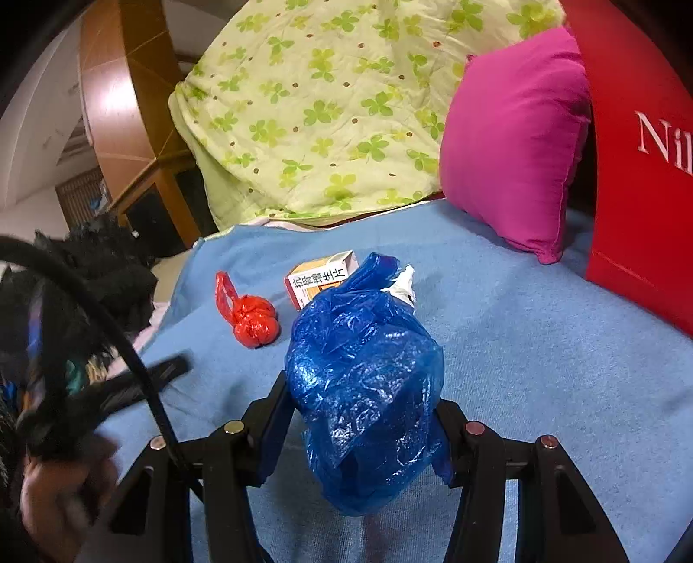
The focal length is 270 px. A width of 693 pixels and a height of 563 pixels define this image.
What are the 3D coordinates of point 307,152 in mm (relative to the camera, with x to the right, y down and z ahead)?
(-141, -498, 755)

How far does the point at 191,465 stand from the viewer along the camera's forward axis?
0.203 feet

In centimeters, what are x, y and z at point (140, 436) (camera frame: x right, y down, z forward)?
(-27.7, 17.3, 23.7)

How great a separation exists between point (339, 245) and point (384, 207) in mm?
234

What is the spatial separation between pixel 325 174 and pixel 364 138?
174 mm

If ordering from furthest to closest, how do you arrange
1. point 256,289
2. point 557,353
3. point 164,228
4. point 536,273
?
point 164,228, point 256,289, point 536,273, point 557,353

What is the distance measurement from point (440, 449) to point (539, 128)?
1.098 feet

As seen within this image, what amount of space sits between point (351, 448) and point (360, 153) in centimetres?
82.1

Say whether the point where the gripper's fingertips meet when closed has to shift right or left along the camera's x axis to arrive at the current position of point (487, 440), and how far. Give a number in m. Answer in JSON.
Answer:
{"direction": "right", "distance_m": 0.042}

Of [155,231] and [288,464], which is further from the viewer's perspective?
[155,231]

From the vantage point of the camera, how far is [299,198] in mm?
723

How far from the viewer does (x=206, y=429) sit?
0.743 feet

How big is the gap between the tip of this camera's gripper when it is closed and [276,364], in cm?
16.9

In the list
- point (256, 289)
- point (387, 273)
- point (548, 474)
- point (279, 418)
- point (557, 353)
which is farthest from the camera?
point (256, 289)

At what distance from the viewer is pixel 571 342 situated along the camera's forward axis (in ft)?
0.55

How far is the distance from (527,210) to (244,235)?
0.57 m

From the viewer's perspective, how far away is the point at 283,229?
0.62 meters

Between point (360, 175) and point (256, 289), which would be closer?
point (256, 289)

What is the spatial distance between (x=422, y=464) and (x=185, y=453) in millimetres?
84

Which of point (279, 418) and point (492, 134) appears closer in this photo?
point (279, 418)

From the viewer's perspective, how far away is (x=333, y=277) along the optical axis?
0.30m

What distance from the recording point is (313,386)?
0.09 m

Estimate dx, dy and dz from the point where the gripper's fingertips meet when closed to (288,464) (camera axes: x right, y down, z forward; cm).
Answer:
(-4.8, 8.3, 4.3)

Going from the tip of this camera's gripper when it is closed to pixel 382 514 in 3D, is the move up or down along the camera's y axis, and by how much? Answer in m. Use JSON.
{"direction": "down", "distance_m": 0.089}

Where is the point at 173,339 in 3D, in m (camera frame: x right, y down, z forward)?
(-0.344, 0.065, 0.432)

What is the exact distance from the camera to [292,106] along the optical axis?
698mm

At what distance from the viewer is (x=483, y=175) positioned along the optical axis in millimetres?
308
